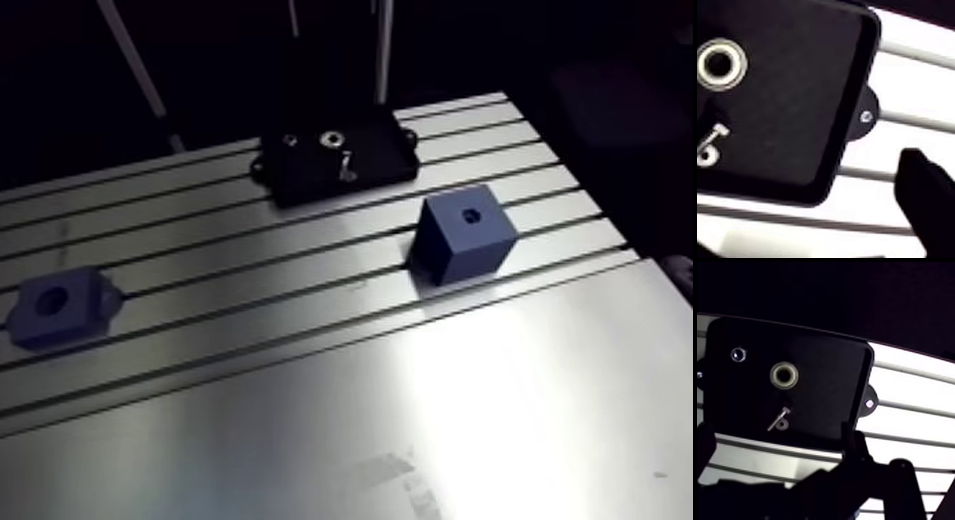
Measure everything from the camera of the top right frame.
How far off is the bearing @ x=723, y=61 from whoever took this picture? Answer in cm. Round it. 31 cm
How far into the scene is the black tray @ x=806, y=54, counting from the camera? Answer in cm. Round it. 32 cm
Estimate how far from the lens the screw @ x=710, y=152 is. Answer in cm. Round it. 33 cm
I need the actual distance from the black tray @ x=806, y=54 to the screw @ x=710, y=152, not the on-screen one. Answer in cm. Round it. 9 cm
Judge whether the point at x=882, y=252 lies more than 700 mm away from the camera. no
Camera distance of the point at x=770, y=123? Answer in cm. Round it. 34 cm
